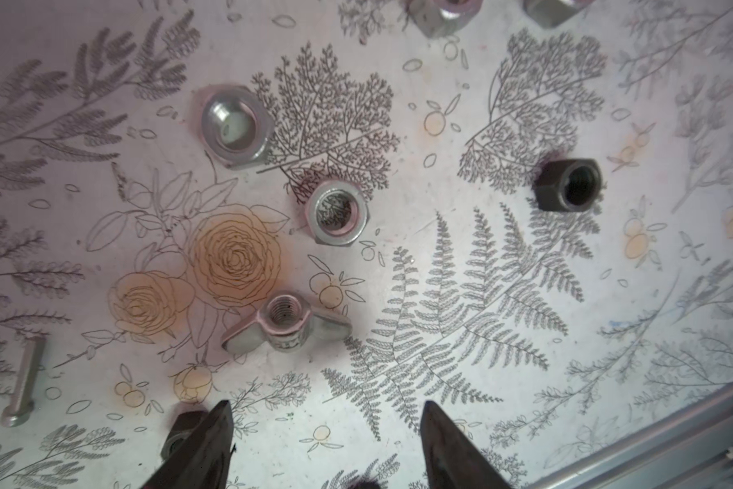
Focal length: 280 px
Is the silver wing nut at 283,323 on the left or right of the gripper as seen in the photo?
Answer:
left
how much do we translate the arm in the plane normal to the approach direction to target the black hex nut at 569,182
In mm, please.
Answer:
103 mm to the right, then 60 mm up
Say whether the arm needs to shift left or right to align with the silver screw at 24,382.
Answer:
left
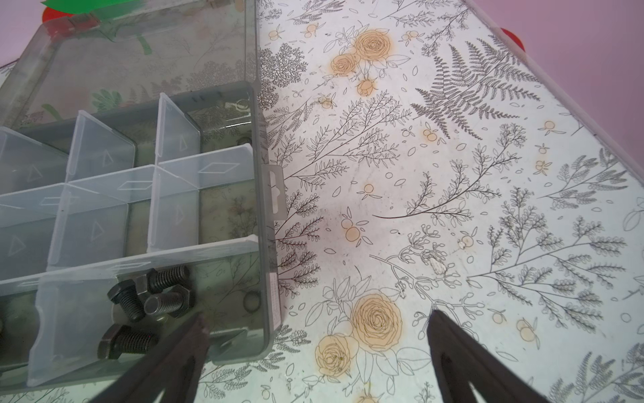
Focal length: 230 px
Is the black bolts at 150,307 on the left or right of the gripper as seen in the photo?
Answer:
left
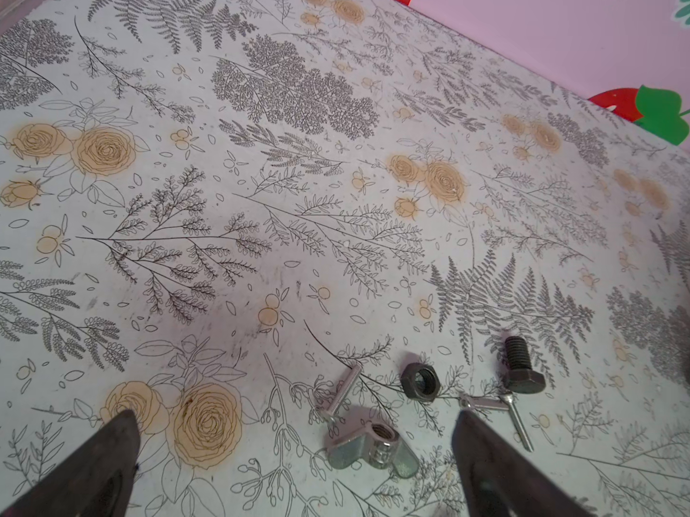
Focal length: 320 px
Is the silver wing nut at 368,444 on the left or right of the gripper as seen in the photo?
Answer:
right
